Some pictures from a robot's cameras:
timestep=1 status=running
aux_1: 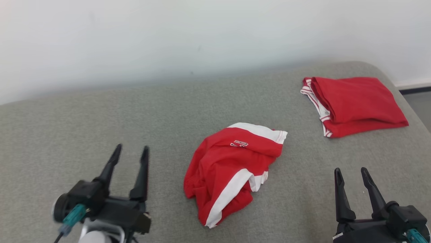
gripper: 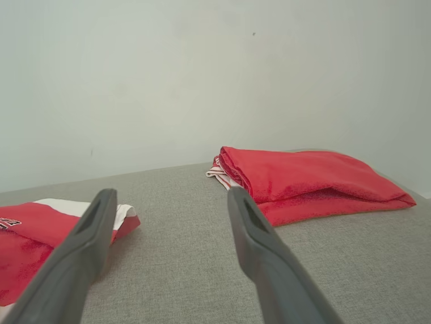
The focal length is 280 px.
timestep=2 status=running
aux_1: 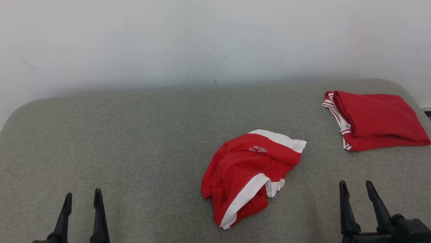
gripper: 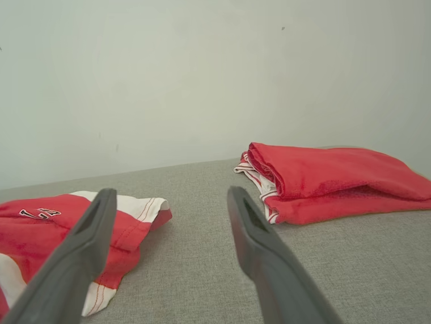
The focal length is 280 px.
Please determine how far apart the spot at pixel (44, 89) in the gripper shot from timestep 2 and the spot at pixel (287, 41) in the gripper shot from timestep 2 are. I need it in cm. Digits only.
51.1

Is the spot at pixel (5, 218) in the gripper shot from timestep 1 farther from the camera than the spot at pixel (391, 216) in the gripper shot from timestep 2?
No.

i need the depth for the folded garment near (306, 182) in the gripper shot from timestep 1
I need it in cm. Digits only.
32.9

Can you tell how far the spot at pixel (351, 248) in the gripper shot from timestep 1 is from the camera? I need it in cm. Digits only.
27.8

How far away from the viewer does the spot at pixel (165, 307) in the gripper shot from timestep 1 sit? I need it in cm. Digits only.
21.6

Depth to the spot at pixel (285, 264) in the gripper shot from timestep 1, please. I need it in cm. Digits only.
7.5

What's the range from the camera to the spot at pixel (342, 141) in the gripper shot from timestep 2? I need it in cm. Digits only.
68.1

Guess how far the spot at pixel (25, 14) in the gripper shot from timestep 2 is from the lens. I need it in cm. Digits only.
51.1

